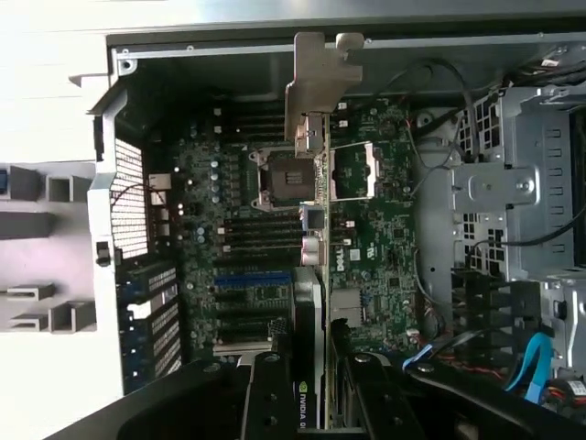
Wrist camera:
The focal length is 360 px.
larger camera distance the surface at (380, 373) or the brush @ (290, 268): brush not visible
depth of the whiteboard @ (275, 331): no whiteboard visible
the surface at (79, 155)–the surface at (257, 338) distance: 313 mm
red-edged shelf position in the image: not in this picture
